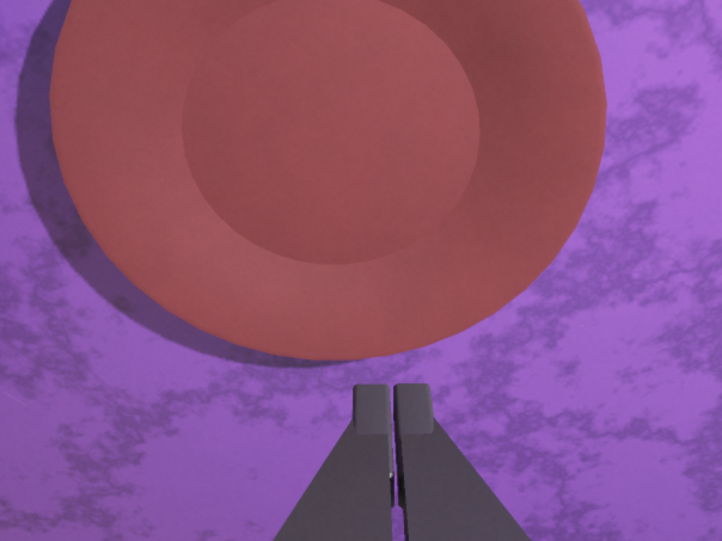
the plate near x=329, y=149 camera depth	30 cm.
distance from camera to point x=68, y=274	34 cm.
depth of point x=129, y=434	42 cm.
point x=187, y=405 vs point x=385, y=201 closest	Point x=385, y=201.
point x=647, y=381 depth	39 cm.
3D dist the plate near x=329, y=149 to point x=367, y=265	6 cm.
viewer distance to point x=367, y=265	34 cm.
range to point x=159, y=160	30 cm.
